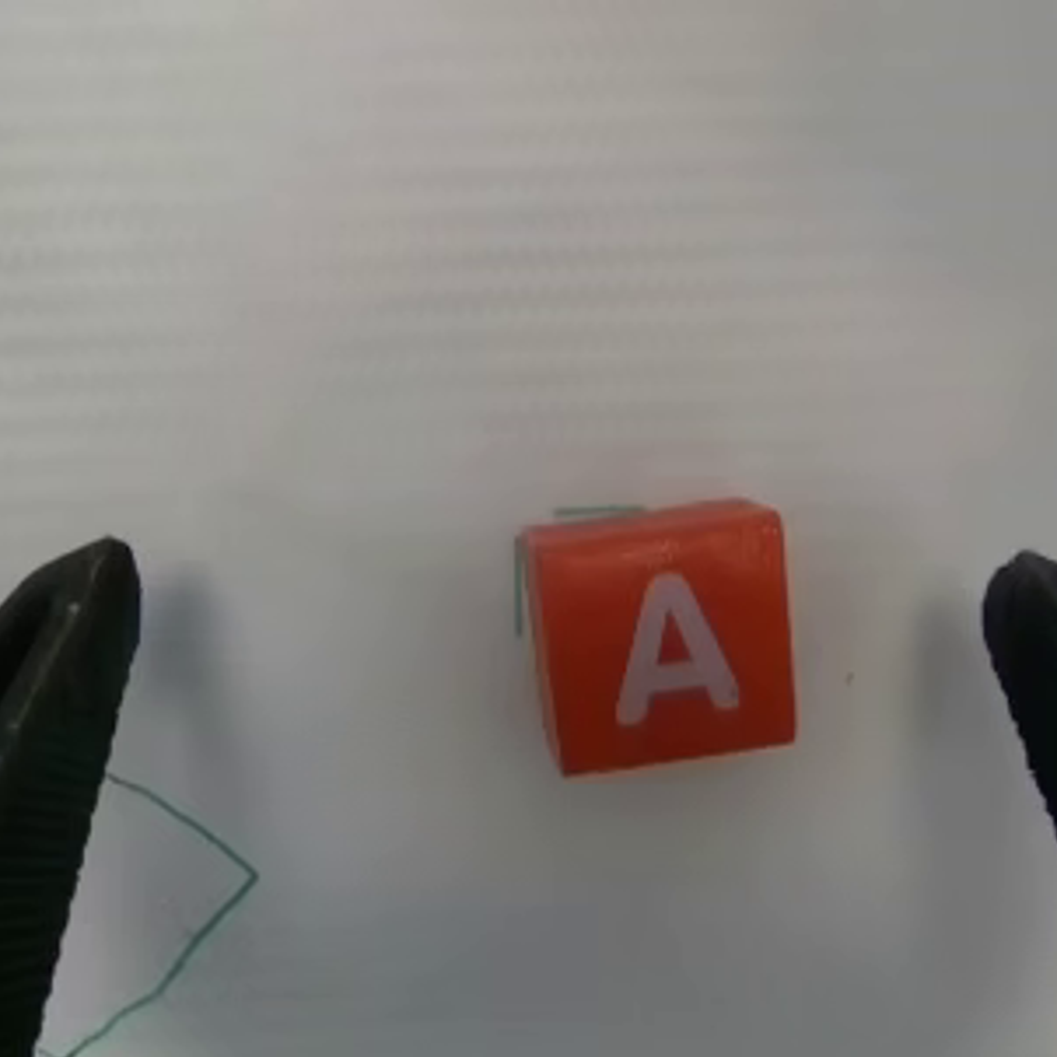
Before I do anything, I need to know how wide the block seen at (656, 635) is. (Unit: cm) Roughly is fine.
about 3 cm
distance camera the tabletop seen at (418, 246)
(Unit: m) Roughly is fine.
about 0.14 m
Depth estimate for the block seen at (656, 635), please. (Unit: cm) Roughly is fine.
about 13 cm
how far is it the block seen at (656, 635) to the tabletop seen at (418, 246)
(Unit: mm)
about 55 mm
